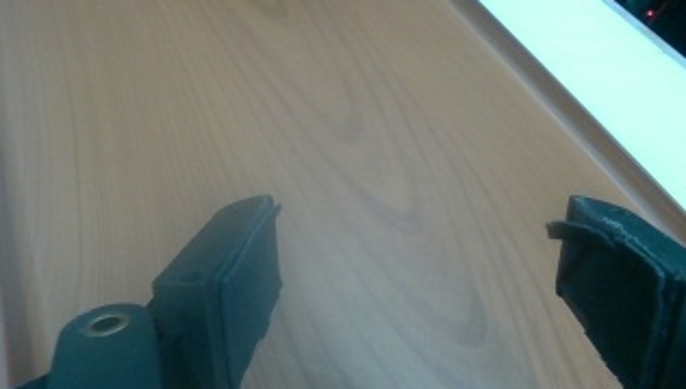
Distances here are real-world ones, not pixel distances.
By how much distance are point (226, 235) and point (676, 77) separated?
425 mm

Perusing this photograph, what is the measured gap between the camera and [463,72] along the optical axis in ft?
0.867

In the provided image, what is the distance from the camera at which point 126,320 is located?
0.070 meters

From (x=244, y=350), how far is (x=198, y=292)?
1.9 cm

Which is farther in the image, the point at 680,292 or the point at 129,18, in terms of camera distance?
the point at 129,18

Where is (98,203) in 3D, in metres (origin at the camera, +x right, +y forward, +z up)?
(-0.074, 0.150, -0.003)

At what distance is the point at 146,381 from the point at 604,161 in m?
0.252

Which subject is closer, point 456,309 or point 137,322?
point 137,322

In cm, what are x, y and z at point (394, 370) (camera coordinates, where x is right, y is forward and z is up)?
(1.6, 13.9, -5.3)

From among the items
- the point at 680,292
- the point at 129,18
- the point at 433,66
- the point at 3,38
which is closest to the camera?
the point at 680,292

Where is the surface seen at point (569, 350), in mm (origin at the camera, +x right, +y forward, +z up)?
(82, 161, -56)

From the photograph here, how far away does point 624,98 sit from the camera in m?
0.316

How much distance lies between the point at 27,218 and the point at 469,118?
7.40 inches

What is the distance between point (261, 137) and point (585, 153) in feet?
0.570

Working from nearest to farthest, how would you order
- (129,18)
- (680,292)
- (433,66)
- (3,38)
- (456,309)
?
(680,292)
(456,309)
(3,38)
(129,18)
(433,66)

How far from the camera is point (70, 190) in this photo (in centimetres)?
15.1

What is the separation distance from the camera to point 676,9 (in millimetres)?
1593

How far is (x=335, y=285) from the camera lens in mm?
153

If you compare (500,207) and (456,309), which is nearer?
(456,309)

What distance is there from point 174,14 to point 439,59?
137mm

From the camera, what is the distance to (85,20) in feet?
0.671

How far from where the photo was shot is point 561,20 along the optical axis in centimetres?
37.2

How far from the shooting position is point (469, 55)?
0.280m
